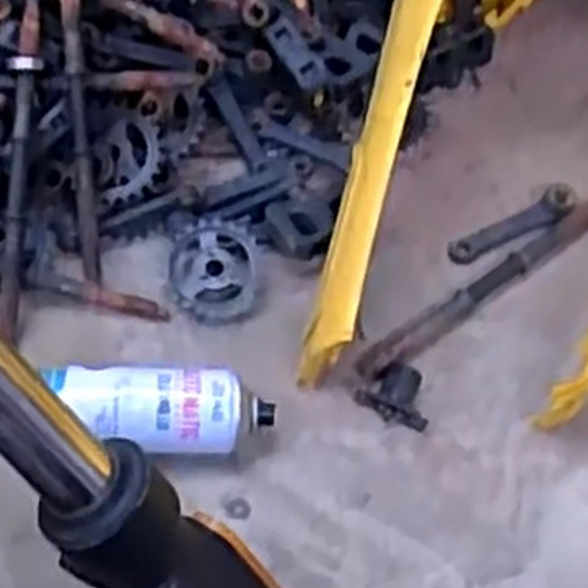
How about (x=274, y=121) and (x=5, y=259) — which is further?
(x=274, y=121)

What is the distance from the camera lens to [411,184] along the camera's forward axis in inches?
44.30

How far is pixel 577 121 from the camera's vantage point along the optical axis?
1.20m

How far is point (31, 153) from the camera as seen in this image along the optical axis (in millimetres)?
1026

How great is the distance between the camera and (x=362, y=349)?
3.300 feet

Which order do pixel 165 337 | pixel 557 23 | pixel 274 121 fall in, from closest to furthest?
pixel 165 337, pixel 274 121, pixel 557 23

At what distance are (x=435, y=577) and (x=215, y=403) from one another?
215 millimetres

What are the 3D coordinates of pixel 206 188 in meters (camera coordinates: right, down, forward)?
(-0.080, -0.096, 1.086)

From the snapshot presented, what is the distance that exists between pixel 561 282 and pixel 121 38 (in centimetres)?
45.1

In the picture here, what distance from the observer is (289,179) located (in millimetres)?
1091

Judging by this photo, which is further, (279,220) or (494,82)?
(494,82)

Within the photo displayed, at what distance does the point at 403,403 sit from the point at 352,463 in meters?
0.07

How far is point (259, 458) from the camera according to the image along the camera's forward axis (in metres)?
0.95

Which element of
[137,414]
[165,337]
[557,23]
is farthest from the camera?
[557,23]

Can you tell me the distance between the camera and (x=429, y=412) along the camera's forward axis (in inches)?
39.00

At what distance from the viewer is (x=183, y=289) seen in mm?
1019

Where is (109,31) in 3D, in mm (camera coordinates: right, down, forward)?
(-166, -236, 1077)

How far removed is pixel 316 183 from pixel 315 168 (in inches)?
0.89

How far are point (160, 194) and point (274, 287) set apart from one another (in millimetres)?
134

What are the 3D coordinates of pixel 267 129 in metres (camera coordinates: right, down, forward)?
(-0.025, -0.154, 1.125)

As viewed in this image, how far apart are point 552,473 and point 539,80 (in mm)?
442

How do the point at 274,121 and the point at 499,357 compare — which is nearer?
the point at 499,357

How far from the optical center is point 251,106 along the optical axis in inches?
44.57
